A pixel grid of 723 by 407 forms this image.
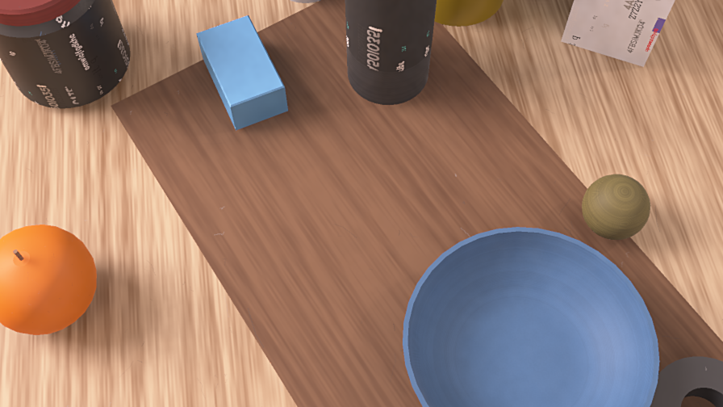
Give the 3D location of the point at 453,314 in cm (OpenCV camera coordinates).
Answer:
(5.7, 6.9, 53.8)

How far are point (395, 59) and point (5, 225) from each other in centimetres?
28.5

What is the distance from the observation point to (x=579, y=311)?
539mm

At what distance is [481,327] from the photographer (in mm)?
539

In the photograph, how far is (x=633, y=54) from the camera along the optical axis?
24.80 inches

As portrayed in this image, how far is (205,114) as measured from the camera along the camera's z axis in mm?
619

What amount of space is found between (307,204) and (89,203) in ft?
0.485

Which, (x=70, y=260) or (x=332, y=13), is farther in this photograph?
(x=332, y=13)

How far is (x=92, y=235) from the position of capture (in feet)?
1.886

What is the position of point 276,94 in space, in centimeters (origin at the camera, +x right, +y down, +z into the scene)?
(-5.9, -7.6, 59.6)

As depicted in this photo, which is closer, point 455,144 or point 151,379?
point 151,379

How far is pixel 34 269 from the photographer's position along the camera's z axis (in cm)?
49.7

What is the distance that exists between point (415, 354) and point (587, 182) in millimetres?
182

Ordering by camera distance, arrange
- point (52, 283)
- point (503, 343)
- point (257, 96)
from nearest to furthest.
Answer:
point (52, 283), point (503, 343), point (257, 96)

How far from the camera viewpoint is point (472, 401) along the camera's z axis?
51.6 cm

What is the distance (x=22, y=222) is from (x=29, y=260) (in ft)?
0.297

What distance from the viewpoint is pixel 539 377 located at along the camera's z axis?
0.524m
